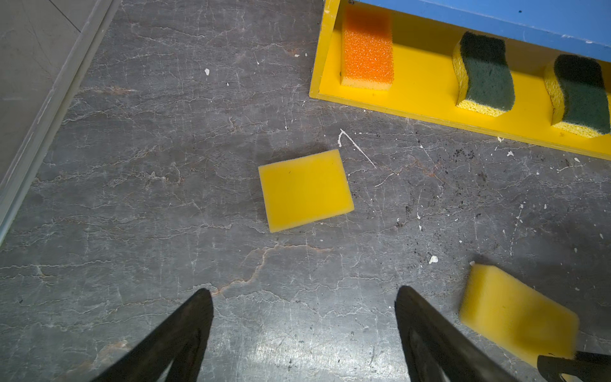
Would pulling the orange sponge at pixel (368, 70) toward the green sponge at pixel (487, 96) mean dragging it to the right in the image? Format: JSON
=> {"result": "yes"}
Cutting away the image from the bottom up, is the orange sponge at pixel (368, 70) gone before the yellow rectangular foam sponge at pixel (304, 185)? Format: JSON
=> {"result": "no"}
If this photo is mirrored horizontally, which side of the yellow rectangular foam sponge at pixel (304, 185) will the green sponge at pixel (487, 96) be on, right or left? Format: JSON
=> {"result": "left"}
